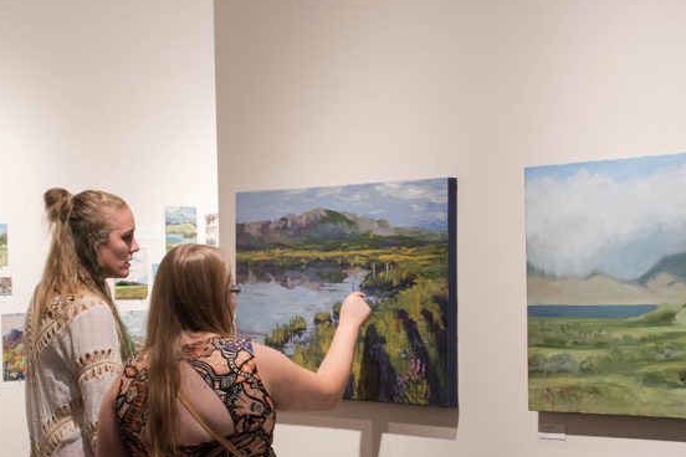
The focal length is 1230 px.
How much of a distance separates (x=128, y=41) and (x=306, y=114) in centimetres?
341

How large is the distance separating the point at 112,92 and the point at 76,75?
24 cm

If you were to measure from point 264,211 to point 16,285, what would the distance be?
121 inches

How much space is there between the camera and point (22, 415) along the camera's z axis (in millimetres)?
6740

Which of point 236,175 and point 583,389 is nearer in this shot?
point 583,389

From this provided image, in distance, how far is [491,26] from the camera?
3.65 metres

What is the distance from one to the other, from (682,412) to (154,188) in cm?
467

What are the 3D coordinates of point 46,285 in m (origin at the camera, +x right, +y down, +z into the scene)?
(-0.84, 0.16, 3.45)

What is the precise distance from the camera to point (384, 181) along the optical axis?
3.88 metres

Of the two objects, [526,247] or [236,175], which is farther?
[236,175]

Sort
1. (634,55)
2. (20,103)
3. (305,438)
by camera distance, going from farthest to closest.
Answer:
(20,103), (305,438), (634,55)

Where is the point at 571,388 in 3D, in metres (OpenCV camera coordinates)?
(0.63, 0.44, 3.37)

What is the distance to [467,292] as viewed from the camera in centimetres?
366

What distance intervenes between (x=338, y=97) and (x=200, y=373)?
147 centimetres

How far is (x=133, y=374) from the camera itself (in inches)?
113

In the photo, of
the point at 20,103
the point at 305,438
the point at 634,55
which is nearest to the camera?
the point at 634,55

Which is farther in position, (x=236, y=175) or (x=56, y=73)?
(x=56, y=73)

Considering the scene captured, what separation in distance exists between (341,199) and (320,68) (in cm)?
47

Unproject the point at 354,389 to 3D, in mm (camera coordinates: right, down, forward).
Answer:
(38, 515, 3904)

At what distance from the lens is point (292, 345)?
4038 mm

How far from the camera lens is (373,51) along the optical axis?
12.9 ft

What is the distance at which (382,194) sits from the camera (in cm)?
384

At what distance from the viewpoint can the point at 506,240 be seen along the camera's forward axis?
11.7 feet
